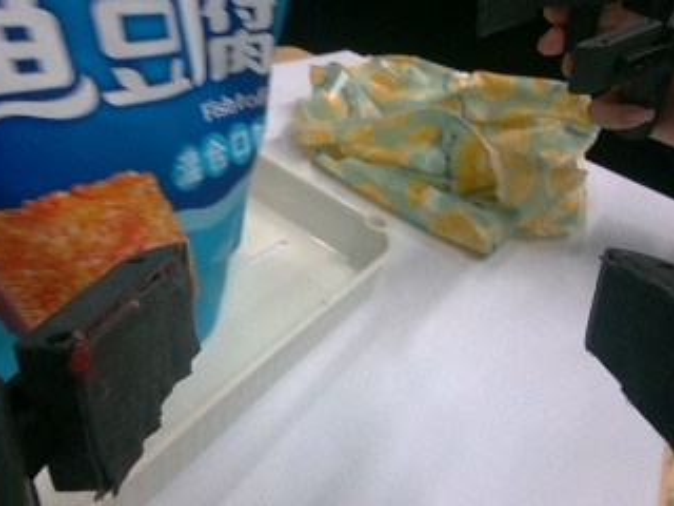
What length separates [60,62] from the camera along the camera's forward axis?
127 millimetres

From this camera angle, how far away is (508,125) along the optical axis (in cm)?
49.4

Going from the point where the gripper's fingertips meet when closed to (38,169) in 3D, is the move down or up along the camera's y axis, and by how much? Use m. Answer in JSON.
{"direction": "up", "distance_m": 0.030}

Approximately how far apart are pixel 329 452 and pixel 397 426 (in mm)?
37

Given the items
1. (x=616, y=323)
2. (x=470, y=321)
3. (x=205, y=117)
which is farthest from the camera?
(x=470, y=321)

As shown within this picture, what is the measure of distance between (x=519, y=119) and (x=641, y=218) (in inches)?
6.43

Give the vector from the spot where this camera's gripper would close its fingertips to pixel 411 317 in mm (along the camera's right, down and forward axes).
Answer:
(32, 33, 166)

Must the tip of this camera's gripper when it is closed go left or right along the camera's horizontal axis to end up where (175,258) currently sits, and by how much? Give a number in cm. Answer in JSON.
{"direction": "left", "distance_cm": 4.5}

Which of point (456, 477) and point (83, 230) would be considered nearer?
point (83, 230)

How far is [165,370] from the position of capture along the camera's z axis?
3.22 inches

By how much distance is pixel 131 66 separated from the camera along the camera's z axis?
0.470 feet

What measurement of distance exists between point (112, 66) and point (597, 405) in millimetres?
285

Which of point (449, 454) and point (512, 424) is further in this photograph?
point (512, 424)

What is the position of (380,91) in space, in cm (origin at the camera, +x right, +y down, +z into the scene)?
(4.6, -17.2, 48.5)

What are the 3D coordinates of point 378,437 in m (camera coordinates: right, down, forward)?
(0.019, 0.086, 0.212)

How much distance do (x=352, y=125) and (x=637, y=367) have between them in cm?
31.8

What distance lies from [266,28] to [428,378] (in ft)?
0.610

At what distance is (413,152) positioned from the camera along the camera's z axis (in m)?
0.369

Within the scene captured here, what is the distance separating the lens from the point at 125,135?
0.147 meters

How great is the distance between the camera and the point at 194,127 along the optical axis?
0.168 meters

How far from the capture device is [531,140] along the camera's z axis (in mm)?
388

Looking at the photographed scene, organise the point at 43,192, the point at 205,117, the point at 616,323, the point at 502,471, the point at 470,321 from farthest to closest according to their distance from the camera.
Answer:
the point at 470,321 → the point at 502,471 → the point at 205,117 → the point at 43,192 → the point at 616,323

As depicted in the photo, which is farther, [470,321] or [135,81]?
[470,321]

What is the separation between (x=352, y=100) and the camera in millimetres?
393

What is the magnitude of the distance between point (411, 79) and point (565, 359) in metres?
0.347

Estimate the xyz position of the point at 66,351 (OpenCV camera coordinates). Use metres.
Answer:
(-0.034, 0.012, 0.059)

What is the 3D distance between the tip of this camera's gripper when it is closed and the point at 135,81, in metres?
0.104
